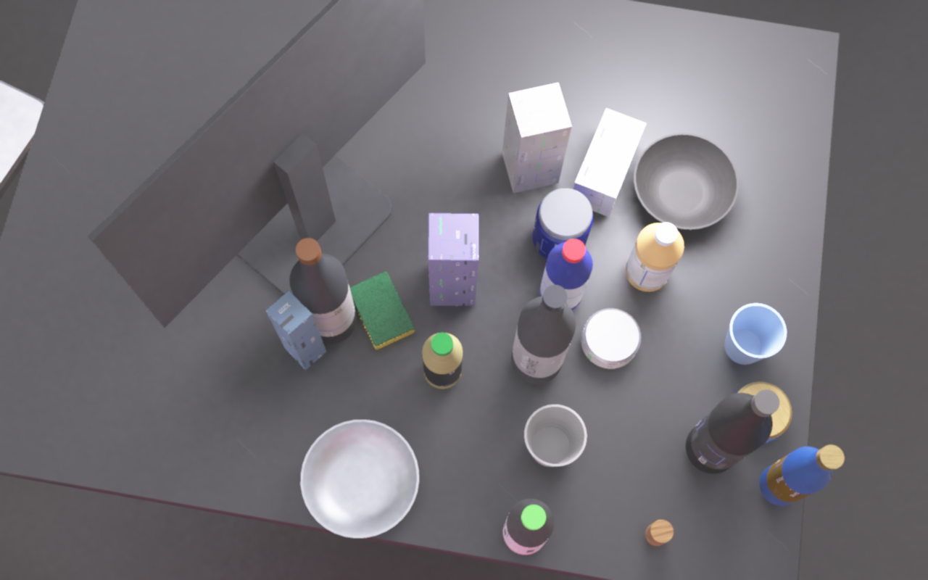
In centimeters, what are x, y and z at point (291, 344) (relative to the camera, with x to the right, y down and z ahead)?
(-23.7, 7.4, 155.5)

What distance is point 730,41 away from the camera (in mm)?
1853

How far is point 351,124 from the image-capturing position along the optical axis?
1.60 meters

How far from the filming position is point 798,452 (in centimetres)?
149.1

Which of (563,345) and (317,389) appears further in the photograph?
(317,389)

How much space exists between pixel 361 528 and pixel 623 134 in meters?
0.70

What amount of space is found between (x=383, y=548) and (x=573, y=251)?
1.17 m

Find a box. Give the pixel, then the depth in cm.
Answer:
(535, 137), 158.8 cm

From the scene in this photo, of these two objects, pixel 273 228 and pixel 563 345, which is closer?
pixel 563 345

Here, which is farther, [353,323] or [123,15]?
[123,15]

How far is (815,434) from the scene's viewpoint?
2568 millimetres

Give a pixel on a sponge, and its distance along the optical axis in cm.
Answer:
(381, 310), 167.4 cm

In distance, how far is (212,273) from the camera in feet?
5.09

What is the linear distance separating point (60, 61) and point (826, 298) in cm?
176.9

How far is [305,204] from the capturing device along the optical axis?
5.205 feet

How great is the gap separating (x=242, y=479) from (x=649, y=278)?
655mm

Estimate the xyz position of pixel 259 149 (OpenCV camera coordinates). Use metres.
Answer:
(-0.255, -0.175, 1.413)

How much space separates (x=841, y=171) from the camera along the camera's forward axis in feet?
9.11

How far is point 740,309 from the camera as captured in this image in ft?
5.31
